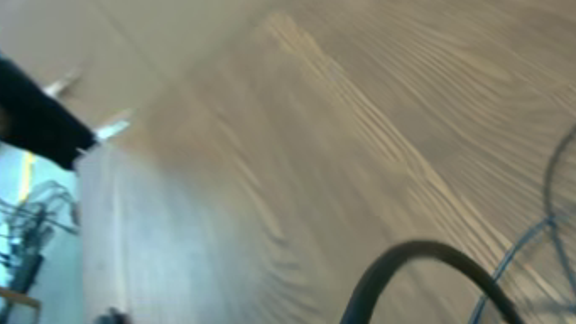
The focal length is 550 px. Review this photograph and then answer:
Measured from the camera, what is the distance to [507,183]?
459 mm

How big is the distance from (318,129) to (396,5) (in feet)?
0.712

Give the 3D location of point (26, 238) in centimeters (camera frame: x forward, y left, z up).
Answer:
(279.4, 126.6, -37.9)

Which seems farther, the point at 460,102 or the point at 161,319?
the point at 161,319

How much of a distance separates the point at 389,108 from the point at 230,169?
8.53 inches

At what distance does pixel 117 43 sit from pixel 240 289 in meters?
0.506

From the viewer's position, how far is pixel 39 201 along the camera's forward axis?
9.802 feet

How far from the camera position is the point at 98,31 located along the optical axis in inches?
34.44

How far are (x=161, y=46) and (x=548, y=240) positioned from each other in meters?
0.696

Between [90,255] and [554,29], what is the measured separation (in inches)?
24.79

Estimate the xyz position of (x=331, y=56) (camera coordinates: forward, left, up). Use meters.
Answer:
(0.739, -0.060, 0.140)

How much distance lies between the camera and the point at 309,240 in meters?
0.545

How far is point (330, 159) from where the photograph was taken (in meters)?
0.609

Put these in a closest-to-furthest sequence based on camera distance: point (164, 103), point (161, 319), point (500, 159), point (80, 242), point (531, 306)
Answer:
1. point (531, 306)
2. point (500, 159)
3. point (161, 319)
4. point (80, 242)
5. point (164, 103)

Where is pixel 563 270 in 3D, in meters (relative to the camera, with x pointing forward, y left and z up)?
(0.383, -0.205, -0.081)

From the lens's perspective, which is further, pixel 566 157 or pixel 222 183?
pixel 222 183

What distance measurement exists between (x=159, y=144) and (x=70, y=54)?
0.646ft

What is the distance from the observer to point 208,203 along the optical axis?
2.229 feet

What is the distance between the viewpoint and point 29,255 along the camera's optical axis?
8.688 ft

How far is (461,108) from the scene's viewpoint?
1.796ft

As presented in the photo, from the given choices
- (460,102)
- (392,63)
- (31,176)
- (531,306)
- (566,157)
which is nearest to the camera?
(531,306)

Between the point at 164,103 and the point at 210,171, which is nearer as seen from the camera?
the point at 210,171

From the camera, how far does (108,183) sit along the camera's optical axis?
2.792 ft
